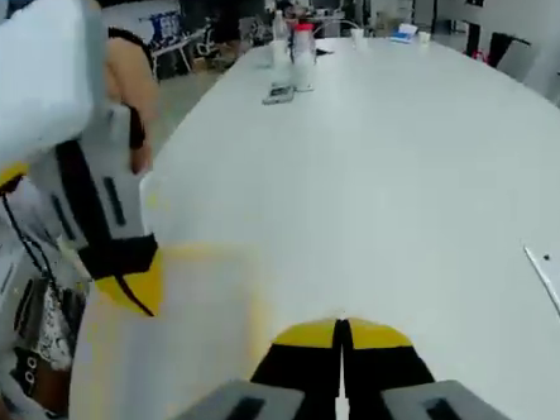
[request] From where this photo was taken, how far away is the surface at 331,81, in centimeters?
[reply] ~69 cm
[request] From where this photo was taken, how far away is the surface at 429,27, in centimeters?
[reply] ~406 cm
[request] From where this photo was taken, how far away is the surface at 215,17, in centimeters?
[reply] ~454 cm
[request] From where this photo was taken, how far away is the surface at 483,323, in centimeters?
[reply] ~17 cm
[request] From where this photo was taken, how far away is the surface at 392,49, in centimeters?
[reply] ~101 cm
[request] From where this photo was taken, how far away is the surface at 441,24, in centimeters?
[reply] ~380 cm
